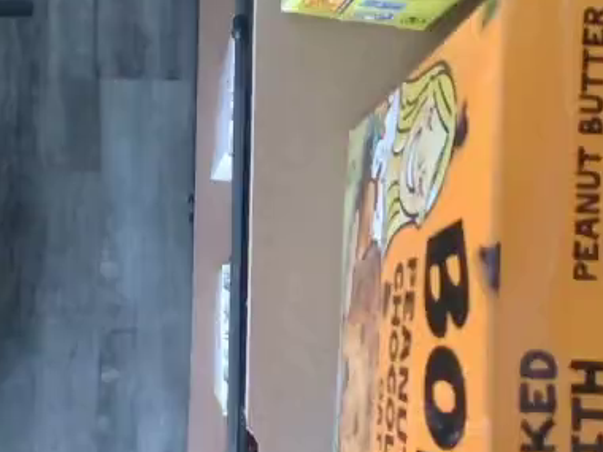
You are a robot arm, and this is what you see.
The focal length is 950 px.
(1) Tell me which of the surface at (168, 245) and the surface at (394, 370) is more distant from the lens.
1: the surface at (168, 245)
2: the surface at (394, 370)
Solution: 1: the surface at (168, 245)
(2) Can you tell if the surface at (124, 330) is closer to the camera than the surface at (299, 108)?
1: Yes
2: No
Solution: 2: No
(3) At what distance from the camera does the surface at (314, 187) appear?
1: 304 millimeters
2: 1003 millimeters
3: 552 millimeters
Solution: 1: 304 millimeters
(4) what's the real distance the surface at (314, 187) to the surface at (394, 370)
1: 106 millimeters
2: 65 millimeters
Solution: 1: 106 millimeters
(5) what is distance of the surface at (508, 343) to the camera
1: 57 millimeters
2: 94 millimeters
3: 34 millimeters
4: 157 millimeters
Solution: 4: 157 millimeters
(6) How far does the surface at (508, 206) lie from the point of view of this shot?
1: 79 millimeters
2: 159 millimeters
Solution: 2: 159 millimeters
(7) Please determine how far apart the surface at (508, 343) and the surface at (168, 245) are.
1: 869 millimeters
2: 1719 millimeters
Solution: 1: 869 millimeters
